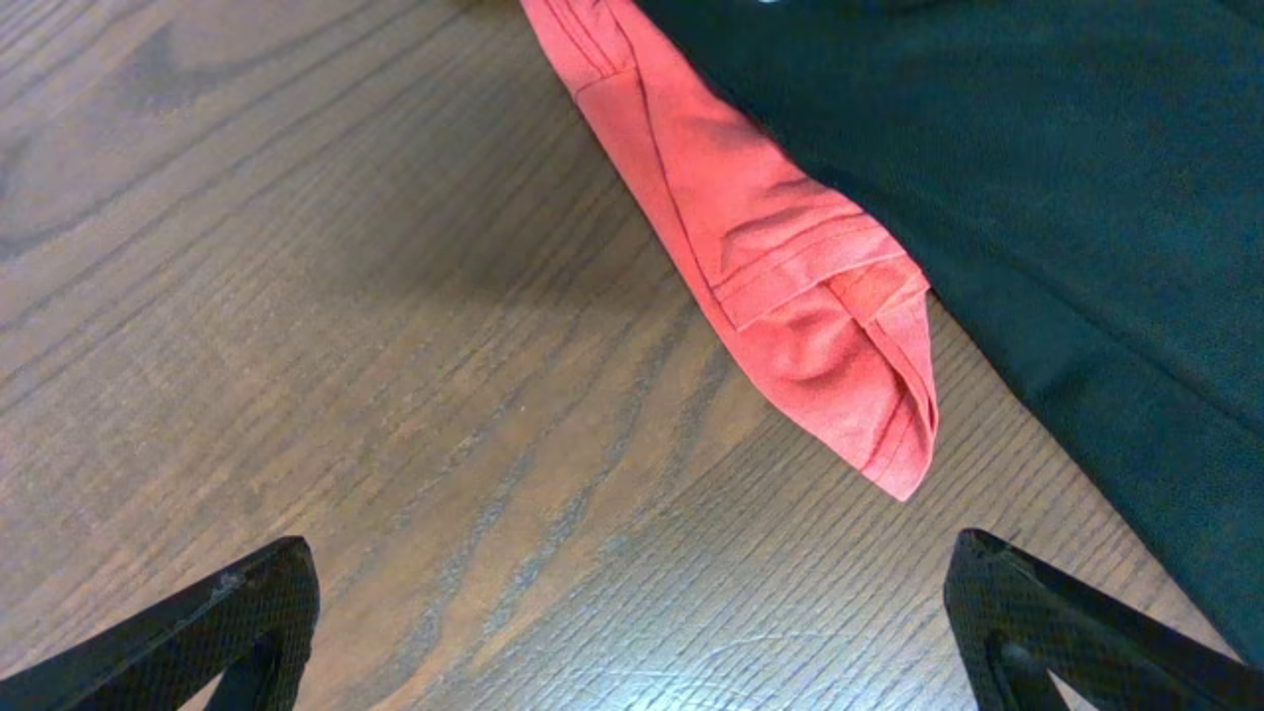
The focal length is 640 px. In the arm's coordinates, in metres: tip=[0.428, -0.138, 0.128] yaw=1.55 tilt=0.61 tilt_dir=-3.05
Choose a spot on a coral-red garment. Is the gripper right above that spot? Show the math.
Coral-red garment: at (804, 283)
Going straight down, the gripper lands at: (654, 517)
Gap right in the image ≈ 0.050 m
Gap up in the image ≈ 0.078 m
Image right, in the arm's axes = (cos(yaw), sin(yaw)) = (cos(1.55), sin(1.55)) = (0.021, 1.000)
Image up, in the arm's axes = (-sin(yaw), cos(yaw)) = (-1.000, 0.021)
Move = gap right × image right + gap up × image up = 0.050 × (0.021, 1.000) + 0.078 × (-1.000, 0.021) = (-0.077, 0.052) m
Goal = tip + move = (0.428, -0.138) + (-0.077, 0.052) = (0.351, -0.086) m
Length of the move = √((-0.077)² + 0.052²) = 0.093 m
Lined up (within 0.02 m)? 0.093 ≥ 0.02, so no
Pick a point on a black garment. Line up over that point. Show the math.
Black garment: at (1033, 127)
Going straight down, the gripper lands at: (654, 517)
Gap right in the image ≈ 0.135 m
Gap up in the image ≈ 0.138 m
Image right, in the arm's axes = (cos(yaw), sin(yaw)) = (cos(1.55), sin(1.55)) = (0.021, 1.000)
Image up, in the arm's axes = (-sin(yaw), cos(yaw)) = (-1.000, 0.021)
Move = gap right × image right + gap up × image up = 0.135 × (0.021, 1.000) + 0.138 × (-1.000, 0.021) = (-0.135, 0.138) m
Goal = tip + move = (0.428, -0.138) + (-0.135, 0.138) = (0.293, 0.000) m
Length of the move = √((-0.135)² + 0.138²) = 0.193 m
Lined up before moving (within 0.02 m)? 0.193 ≥ 0.02, so no
